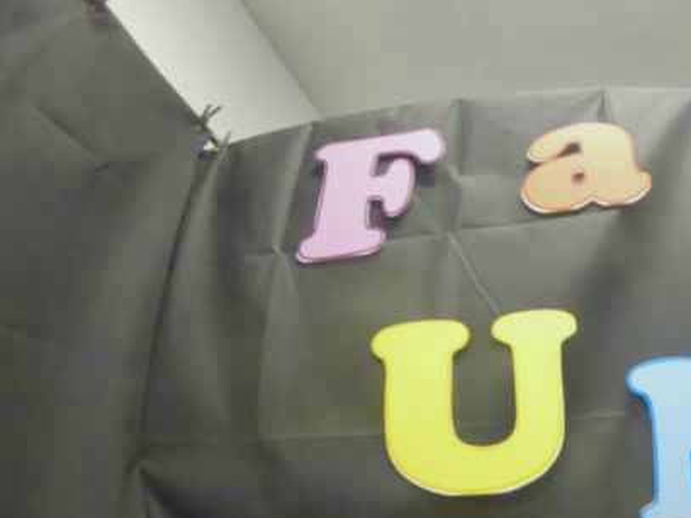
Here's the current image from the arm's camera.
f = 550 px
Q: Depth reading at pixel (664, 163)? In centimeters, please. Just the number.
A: 96
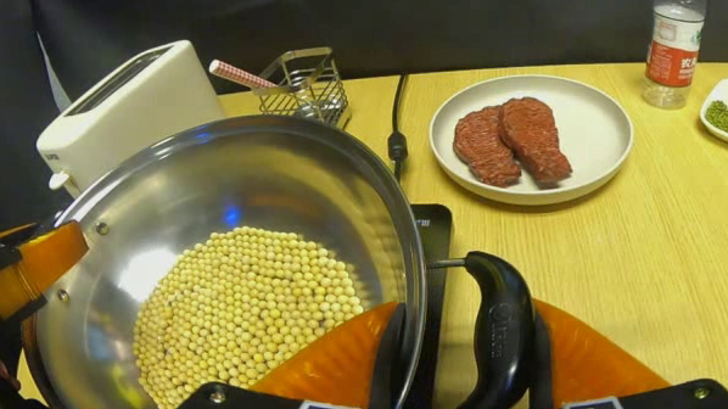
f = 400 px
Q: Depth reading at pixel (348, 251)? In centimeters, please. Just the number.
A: 23
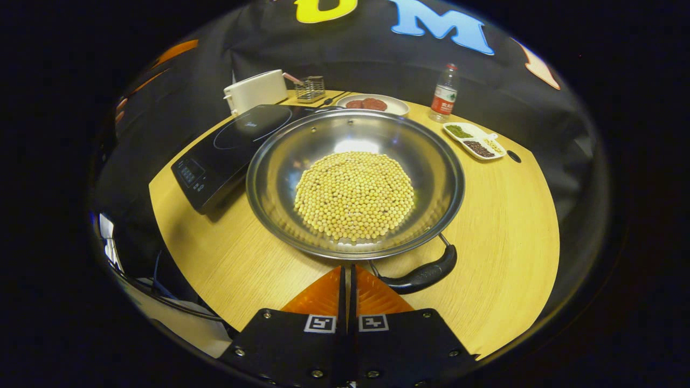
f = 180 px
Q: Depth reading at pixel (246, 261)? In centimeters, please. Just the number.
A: 19
